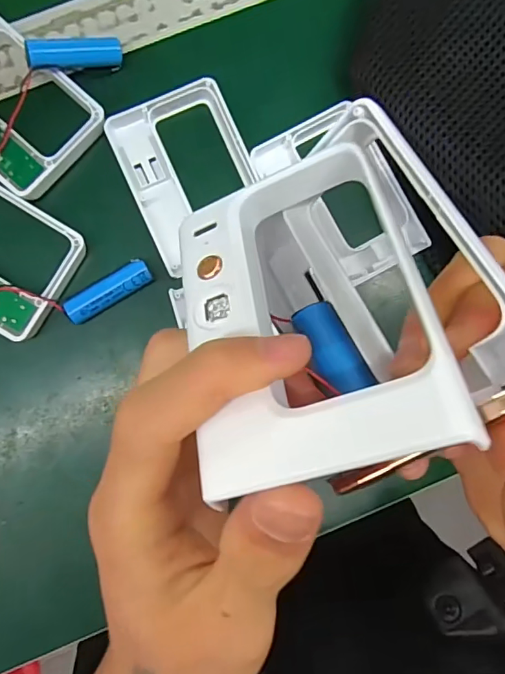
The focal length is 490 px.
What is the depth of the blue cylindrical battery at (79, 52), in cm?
26.4
